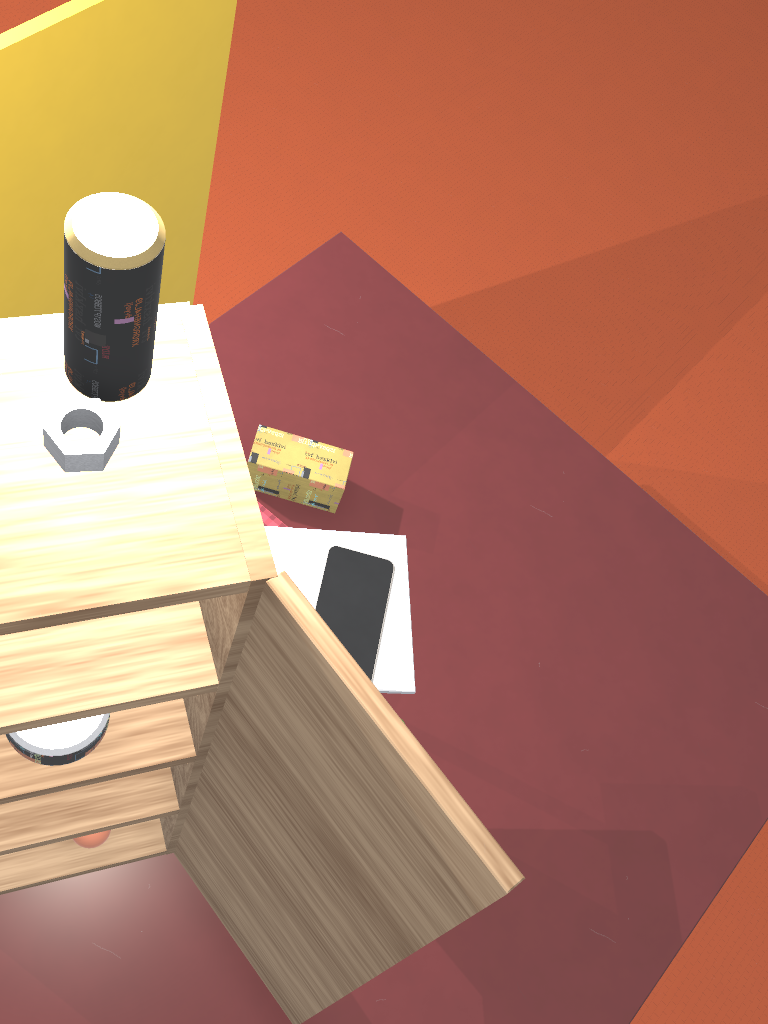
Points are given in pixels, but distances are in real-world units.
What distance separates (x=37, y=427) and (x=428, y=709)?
2.745ft

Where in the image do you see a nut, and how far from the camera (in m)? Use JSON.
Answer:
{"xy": [86, 418], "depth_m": 0.708}

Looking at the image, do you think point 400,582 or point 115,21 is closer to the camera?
point 400,582

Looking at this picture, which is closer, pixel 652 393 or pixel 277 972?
pixel 277 972

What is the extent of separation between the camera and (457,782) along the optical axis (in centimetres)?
141.1

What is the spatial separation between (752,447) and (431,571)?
1527 millimetres

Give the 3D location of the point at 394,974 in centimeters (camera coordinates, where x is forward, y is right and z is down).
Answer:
(128.9, 1.1, 50.5)

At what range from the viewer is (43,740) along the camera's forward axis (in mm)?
928

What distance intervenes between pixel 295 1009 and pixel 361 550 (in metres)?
0.47

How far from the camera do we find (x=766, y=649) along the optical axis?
1.60 meters

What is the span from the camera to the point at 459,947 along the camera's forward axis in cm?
131.9

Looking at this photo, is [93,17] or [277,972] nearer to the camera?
[277,972]

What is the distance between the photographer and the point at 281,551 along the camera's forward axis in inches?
49.77

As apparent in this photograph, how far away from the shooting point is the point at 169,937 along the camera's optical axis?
125.4cm

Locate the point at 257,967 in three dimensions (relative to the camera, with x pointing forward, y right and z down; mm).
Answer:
(1238, -133, 478)

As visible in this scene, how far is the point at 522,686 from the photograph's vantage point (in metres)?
1.49

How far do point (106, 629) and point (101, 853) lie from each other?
0.52 metres

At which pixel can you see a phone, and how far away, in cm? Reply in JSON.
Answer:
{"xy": [355, 601], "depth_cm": 124.7}

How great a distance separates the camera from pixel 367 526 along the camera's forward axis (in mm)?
1552
